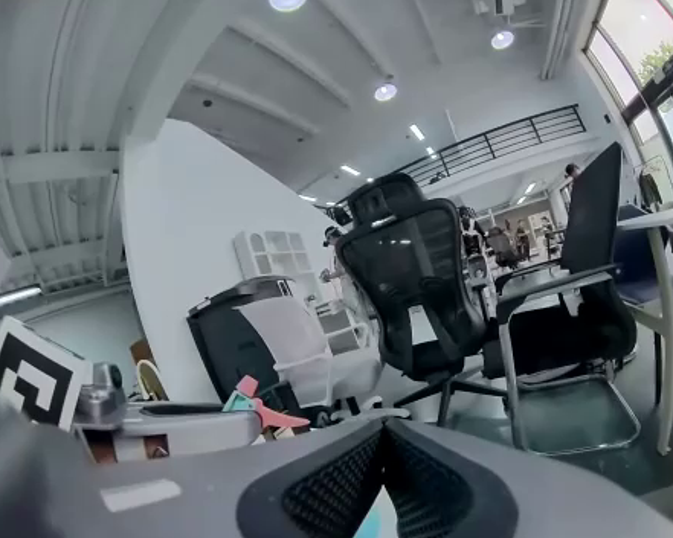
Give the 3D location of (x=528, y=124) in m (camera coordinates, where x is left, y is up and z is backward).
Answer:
(-3.827, 3.322, -3.528)

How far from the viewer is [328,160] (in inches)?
252.72

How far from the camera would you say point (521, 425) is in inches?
18.21

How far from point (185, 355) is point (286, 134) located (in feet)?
20.486

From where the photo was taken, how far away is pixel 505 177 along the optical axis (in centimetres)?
390.6

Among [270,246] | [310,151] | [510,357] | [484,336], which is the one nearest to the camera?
[510,357]

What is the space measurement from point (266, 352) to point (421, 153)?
6289mm

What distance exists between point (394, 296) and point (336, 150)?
20.529 ft

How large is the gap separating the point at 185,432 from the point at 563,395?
1290 millimetres

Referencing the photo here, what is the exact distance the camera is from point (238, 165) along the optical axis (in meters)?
3.325

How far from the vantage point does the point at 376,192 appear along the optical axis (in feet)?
2.669

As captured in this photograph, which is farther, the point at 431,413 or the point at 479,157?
the point at 479,157

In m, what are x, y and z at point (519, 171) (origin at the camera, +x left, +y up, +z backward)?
(-3.597, 2.183, -3.705)

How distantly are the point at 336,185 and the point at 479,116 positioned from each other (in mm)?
4193

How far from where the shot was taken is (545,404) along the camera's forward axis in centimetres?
63.2

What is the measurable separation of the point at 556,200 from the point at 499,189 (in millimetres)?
1394

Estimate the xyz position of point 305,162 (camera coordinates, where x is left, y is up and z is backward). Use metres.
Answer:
(0.933, 3.067, -6.589)

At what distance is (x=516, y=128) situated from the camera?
3.715 meters

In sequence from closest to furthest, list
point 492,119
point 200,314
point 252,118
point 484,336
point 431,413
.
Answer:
point 484,336 < point 431,413 < point 200,314 < point 492,119 < point 252,118

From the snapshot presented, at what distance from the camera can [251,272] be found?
8.952 feet

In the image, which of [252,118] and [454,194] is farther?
[252,118]

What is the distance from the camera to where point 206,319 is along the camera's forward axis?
1.309 meters

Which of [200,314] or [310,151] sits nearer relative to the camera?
[200,314]
